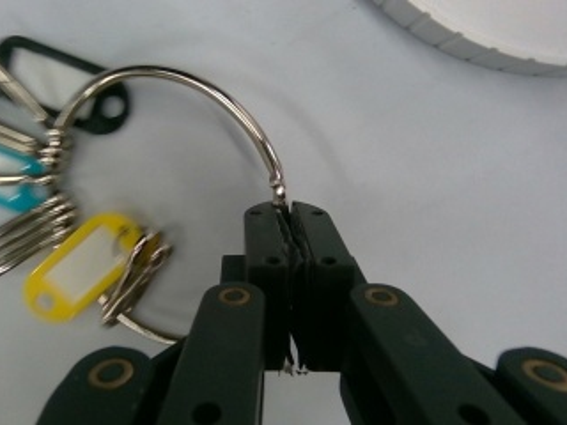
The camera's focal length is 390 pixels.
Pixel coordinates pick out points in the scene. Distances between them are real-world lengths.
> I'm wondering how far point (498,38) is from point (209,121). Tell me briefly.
Looks like 8.5 centimeters.
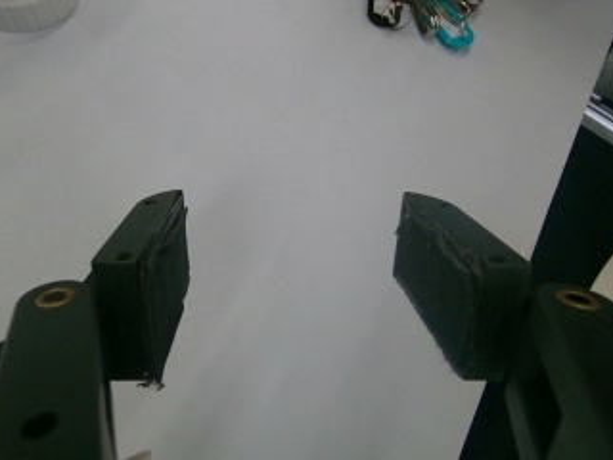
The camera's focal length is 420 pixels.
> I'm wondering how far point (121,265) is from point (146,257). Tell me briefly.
Looks like 0.6 centimeters.
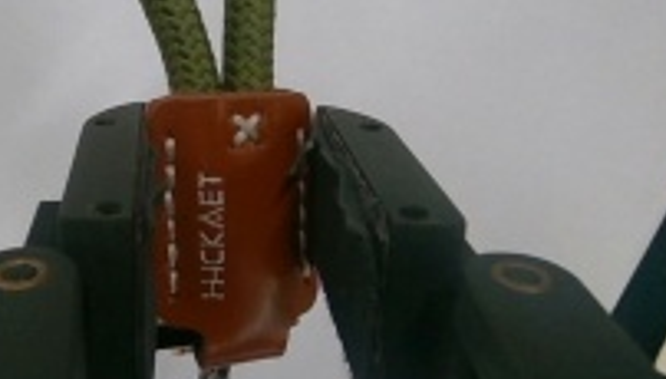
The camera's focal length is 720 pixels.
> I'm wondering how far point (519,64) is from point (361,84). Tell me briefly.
Looks like 6.3 centimeters.
